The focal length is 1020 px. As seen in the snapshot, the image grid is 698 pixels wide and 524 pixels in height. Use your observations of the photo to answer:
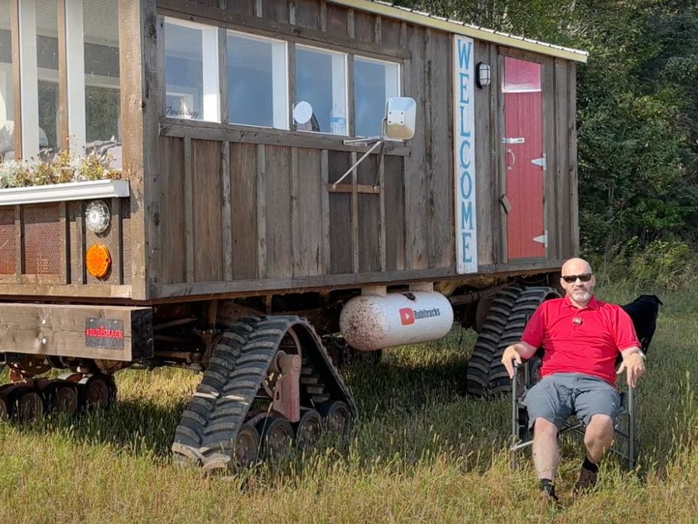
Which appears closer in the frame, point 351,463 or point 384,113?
point 351,463

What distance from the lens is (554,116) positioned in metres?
10.0

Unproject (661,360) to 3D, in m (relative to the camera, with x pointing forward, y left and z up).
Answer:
(10.25, -3.17, -1.00)

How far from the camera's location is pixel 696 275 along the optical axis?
19.6 meters

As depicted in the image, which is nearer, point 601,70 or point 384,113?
point 384,113

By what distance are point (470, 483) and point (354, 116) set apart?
9.85 ft

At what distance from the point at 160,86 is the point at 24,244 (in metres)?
1.43

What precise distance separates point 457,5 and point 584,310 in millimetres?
13652

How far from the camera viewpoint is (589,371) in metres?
6.06

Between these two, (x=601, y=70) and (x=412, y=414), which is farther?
(x=601, y=70)

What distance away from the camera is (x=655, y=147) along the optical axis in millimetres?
20030

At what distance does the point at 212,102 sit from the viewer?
6405mm

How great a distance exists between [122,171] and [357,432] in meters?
2.29

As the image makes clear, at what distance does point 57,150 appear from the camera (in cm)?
657

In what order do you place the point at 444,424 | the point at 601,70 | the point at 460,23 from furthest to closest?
the point at 601,70 → the point at 460,23 → the point at 444,424

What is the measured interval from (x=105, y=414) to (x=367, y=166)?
2699 millimetres

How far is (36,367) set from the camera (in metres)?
7.40

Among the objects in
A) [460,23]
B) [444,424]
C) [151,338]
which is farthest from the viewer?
[460,23]

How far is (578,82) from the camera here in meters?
20.0

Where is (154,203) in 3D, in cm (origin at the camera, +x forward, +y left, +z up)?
(587, 110, 33)

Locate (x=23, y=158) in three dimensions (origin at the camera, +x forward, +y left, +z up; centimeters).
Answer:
(679, 213, 68)

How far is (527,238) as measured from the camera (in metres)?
9.66

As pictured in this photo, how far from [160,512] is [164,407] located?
10.2 ft
